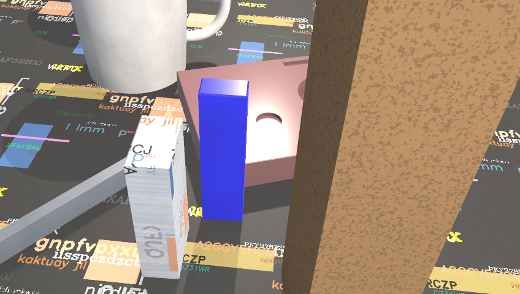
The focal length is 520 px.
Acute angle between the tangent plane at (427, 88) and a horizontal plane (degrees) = 90 degrees
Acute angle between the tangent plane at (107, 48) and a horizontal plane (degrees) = 87 degrees
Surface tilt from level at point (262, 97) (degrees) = 0 degrees
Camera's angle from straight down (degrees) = 49 degrees
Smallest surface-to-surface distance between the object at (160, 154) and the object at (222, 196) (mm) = 11 mm
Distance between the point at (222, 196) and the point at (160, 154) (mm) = 84 mm
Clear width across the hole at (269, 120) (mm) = 19 mm
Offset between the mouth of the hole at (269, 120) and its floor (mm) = 3 mm
